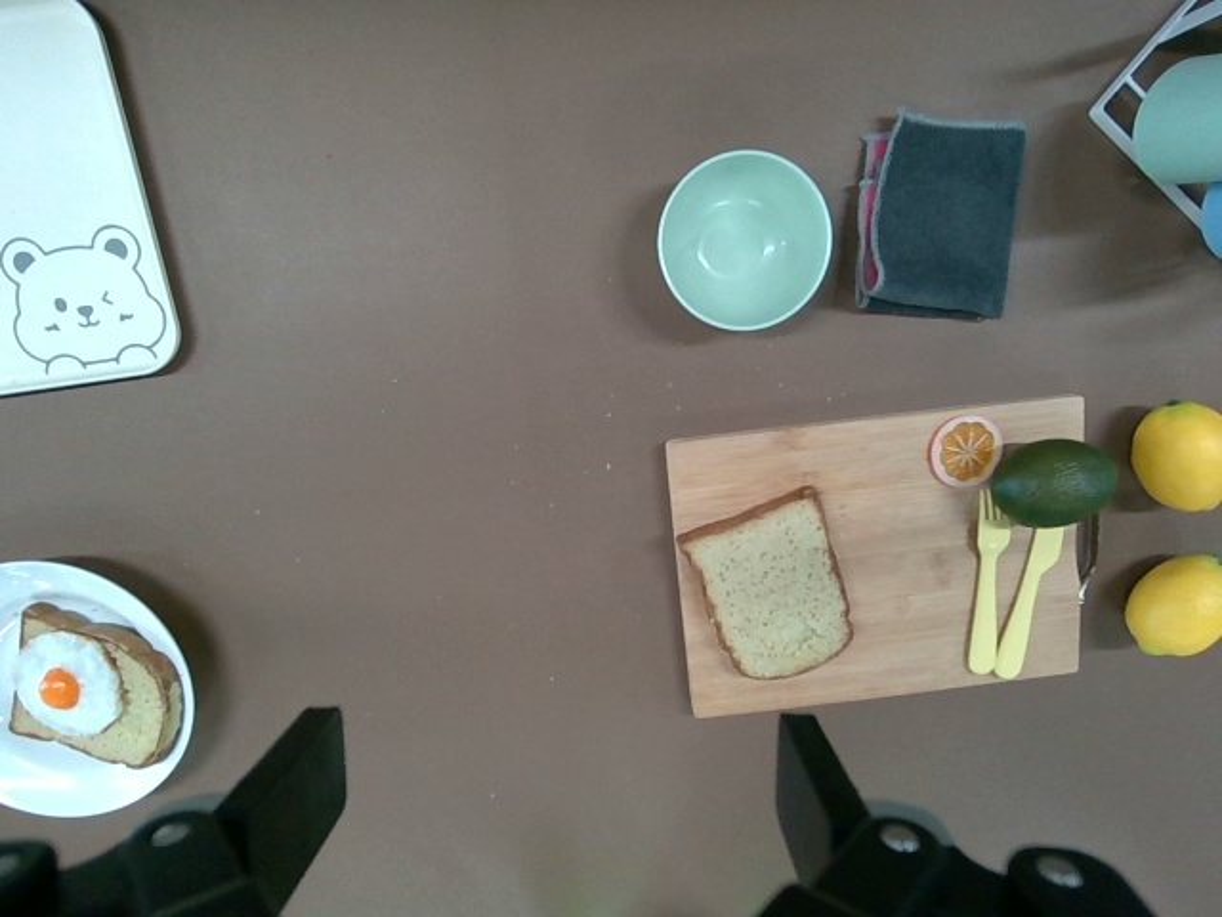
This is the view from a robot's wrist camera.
Measured horizontally, which is nearer the left border of the photo: the bread slice at (766,564) or the orange slice at (965,447)?
the bread slice
Which half of the photo could you skip when looking for the orange slice at (965,447), right or left?
left
Counting the egg slice at (69,686) and the bread slice at (766,564), how many lie further right in the image than the bread slice at (766,564): one or none?
none
Which of the orange slice at (965,447) or the bread slice at (766,564) would leave less free room in a box after being packed?
the bread slice
